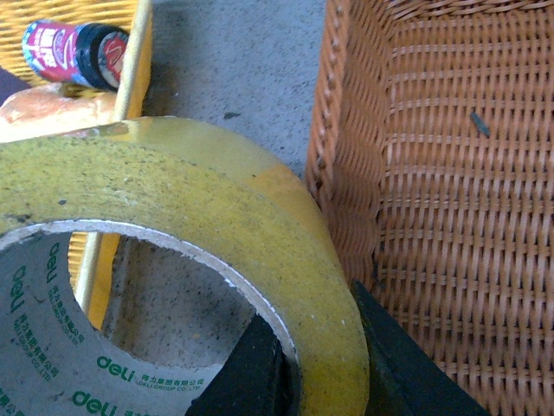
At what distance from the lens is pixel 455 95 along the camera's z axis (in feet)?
0.699

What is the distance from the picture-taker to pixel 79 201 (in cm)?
6.2

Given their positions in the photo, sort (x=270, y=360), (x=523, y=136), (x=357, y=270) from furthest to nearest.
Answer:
(x=523, y=136) → (x=357, y=270) → (x=270, y=360)

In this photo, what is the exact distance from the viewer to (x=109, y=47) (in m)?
0.250

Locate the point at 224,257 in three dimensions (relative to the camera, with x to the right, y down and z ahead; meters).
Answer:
(-0.010, 0.009, 0.066)

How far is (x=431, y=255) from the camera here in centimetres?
18.7

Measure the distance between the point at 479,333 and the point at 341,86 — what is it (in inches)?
5.60

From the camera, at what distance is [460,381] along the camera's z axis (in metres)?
0.166

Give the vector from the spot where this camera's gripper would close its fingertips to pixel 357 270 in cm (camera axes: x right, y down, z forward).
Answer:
(3.3, 0.7, 7.5)

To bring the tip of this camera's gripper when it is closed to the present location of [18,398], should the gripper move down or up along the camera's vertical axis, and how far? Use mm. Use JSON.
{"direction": "down", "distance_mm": 28}

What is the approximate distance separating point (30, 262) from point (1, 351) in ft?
0.081

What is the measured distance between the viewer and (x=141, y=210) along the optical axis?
62mm

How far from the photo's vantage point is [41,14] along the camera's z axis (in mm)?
291

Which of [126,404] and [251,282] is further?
[126,404]

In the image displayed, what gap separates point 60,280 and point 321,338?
0.089m

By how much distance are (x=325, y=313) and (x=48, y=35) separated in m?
0.304

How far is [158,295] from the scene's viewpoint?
0.767 ft

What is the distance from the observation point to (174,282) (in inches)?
9.22

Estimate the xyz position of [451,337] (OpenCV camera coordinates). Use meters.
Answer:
(0.088, 0.064, 0.174)

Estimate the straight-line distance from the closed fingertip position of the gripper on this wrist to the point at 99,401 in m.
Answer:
0.076

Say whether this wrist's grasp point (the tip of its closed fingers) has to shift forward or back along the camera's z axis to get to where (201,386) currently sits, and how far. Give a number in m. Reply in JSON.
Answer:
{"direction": "forward", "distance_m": 0.028}

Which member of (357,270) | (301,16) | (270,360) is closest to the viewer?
(270,360)

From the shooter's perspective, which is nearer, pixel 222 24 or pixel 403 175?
pixel 403 175

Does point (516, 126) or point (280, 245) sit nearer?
point (280, 245)

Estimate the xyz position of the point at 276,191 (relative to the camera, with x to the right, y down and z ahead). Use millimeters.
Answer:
(0, -4, 75)

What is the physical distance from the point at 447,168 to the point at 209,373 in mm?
166
